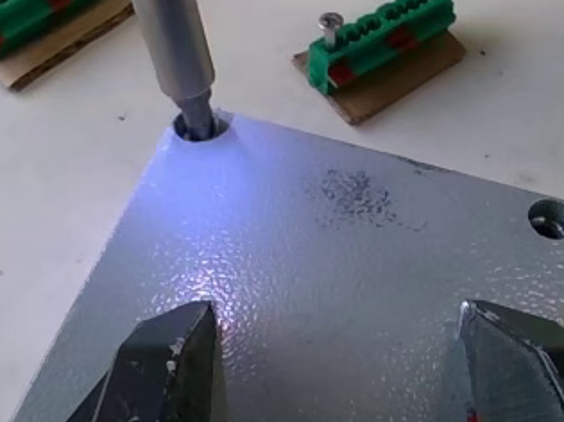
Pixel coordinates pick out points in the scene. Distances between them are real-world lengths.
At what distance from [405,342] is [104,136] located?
12.1cm

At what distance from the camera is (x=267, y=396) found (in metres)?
0.096

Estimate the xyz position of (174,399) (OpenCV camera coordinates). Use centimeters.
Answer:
(-1.1, 1.9, 7.0)

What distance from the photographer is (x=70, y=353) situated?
95 mm

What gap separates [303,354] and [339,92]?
0.111m

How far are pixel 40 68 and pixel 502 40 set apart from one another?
135 mm

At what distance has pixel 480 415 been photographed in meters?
0.091

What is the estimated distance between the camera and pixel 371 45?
0.632ft

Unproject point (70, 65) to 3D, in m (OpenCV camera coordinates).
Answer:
(-0.062, -0.042, 0.209)

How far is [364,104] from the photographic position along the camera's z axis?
0.197 m

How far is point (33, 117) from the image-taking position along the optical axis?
0.648ft

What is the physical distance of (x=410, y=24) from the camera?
197 millimetres

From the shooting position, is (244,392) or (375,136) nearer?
(244,392)

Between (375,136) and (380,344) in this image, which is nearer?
(380,344)

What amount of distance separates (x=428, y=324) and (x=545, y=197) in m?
0.030

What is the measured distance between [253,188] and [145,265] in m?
0.022

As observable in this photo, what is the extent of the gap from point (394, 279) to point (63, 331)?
0.161 ft

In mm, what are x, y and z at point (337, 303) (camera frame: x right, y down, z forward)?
(8, 14, 105)

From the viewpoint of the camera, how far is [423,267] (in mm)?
108

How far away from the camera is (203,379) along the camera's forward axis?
0.086 meters

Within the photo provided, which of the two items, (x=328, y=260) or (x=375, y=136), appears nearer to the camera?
(x=328, y=260)
